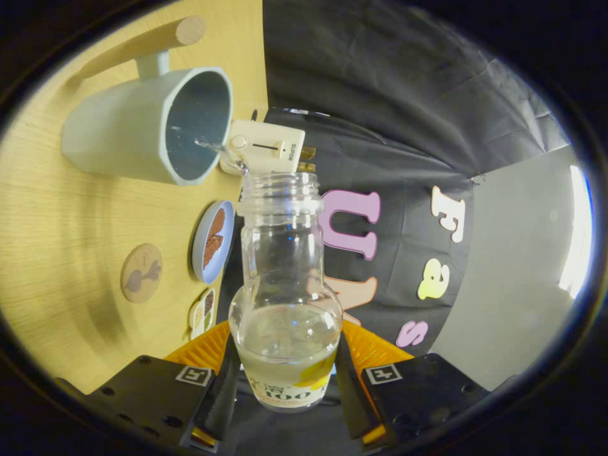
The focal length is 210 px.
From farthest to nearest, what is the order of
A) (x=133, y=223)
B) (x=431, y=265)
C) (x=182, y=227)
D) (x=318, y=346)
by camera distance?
1. (x=431, y=265)
2. (x=182, y=227)
3. (x=133, y=223)
4. (x=318, y=346)

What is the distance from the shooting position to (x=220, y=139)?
15.1cm

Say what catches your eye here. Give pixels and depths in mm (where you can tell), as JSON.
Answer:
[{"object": "small printed card", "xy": [202, 311], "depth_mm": 438}, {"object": "white plug-like block", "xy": [268, 149], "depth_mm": 400}, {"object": "round wooden coaster", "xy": [140, 273], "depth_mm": 209}, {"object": "small blue-rimmed dish", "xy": [213, 242], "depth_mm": 459}, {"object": "wooden table", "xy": [52, 215]}, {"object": "clear glass bottle", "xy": [283, 297]}]

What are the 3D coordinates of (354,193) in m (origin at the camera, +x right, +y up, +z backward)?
(0.237, 0.186, -0.944)

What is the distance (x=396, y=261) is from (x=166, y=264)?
0.954 m

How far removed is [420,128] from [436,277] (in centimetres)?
95.6

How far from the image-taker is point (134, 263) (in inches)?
7.68

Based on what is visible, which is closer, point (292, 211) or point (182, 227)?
point (292, 211)

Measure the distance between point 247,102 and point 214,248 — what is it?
500 millimetres

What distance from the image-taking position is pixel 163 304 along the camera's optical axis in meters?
0.269

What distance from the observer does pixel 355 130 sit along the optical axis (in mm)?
975

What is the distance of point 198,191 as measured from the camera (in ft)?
1.207

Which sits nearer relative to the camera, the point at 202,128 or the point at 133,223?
the point at 202,128

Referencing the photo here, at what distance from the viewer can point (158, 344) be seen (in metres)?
0.234

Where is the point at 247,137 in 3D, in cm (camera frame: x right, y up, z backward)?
(-11.7, 22.3, -39.1)

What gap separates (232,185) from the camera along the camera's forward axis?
60.8 centimetres

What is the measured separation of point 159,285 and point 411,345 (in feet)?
4.248

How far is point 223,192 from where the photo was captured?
53.2 cm
